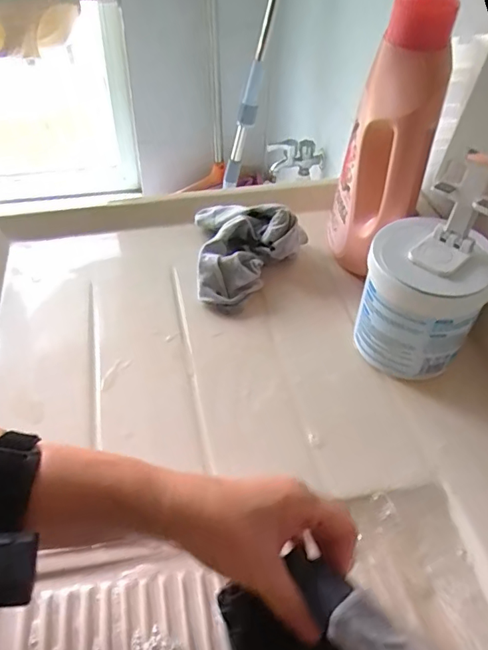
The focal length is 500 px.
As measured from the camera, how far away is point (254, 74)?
106.9cm

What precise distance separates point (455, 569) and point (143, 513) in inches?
10.37

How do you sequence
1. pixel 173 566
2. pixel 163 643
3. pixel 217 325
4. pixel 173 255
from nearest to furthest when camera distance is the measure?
pixel 163 643 → pixel 173 566 → pixel 217 325 → pixel 173 255

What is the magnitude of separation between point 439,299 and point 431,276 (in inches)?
0.83

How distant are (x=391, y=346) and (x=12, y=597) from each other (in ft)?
1.224

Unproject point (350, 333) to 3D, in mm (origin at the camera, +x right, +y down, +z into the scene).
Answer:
(114, 9, 543)

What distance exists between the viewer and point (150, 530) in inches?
11.99

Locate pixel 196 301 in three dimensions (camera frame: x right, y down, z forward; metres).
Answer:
(-0.055, -0.027, 0.576)

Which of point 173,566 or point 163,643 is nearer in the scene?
point 163,643

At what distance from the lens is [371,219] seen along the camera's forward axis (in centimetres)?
54.2

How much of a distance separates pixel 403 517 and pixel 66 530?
278 millimetres

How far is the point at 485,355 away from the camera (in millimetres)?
508

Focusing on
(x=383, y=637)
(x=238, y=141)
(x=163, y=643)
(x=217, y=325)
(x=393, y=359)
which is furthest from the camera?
(x=238, y=141)

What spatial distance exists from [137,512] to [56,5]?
1191mm

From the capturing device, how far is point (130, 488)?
11.94 inches

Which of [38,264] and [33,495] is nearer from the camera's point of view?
[33,495]

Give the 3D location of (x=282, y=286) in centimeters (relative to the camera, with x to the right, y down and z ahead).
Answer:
(4.6, -4.6, 59.5)

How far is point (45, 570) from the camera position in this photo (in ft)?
1.237

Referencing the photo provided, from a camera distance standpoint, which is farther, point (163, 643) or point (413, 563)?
point (413, 563)

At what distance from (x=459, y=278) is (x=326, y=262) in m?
0.235

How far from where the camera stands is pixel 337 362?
52.2 centimetres

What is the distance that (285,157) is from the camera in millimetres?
1077

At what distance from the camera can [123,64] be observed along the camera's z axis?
1.687 metres
